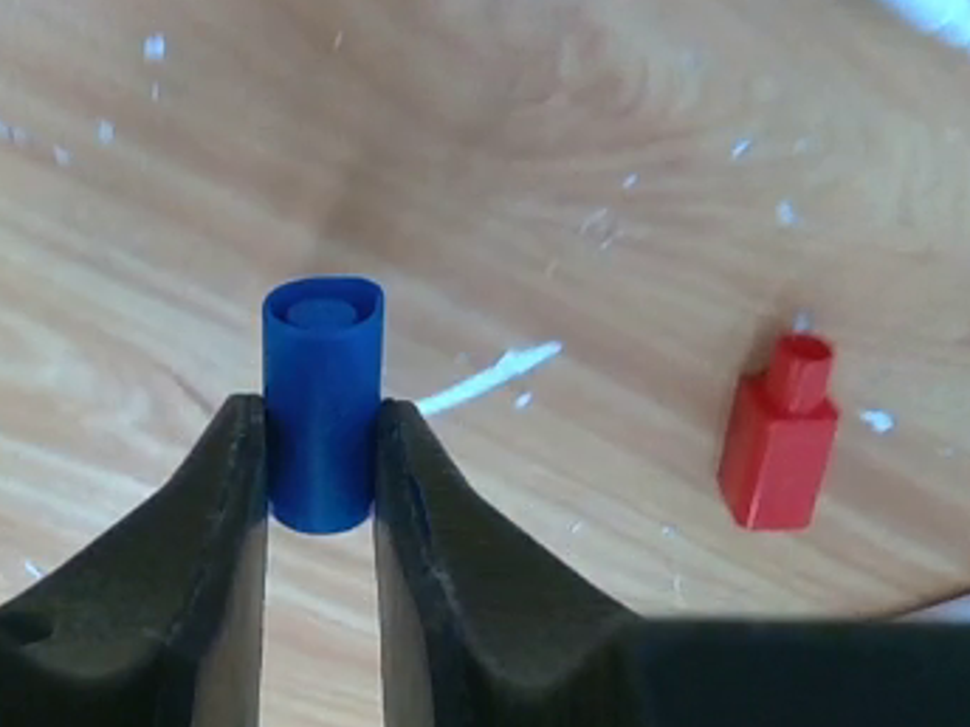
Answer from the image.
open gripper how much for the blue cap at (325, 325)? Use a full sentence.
The real width of the blue cap at (325, 325) is roughly 14mm.
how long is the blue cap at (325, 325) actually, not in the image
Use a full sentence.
The longest measurement of the blue cap at (325, 325) is around 34mm.
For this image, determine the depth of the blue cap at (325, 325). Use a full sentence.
The distance between the lens and the blue cap at (325, 325) is 137mm.
